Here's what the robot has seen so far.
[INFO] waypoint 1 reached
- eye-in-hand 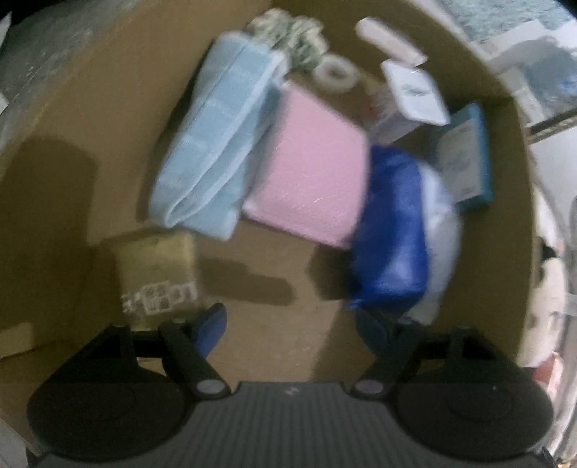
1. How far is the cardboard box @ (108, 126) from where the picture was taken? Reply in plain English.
I'd say 9.7 centimeters.
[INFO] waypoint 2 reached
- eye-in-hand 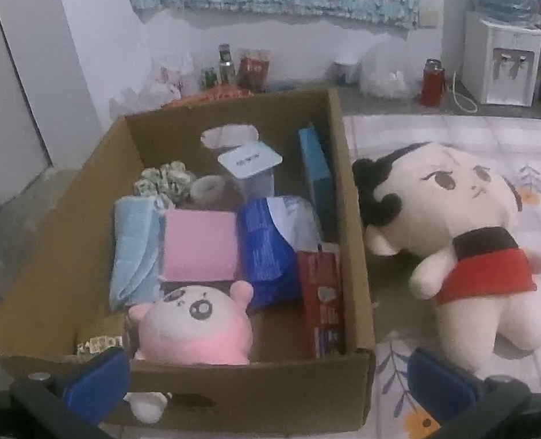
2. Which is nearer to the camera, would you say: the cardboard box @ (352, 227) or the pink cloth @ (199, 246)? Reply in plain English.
Going with the cardboard box.
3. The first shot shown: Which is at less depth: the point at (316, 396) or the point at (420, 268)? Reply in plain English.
It looks like the point at (316, 396) is nearer.
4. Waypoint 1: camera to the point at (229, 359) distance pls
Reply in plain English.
I'd say 18.3 centimeters.
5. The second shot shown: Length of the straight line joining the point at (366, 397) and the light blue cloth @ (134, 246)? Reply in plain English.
They're about 29.1 centimeters apart.
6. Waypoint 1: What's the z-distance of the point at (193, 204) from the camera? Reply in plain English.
14.9 centimeters or so.
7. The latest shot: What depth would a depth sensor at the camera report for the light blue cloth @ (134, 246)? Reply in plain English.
45.0 centimeters from the camera.
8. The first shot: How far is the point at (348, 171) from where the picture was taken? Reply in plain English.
Around 17.9 centimeters.
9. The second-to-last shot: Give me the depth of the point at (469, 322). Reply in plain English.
Close to 17.2 centimeters.
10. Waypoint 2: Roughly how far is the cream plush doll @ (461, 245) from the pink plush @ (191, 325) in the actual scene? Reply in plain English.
Around 22.6 centimeters, point to point.
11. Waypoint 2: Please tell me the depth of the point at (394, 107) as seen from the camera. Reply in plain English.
Maybe 162.3 centimeters.
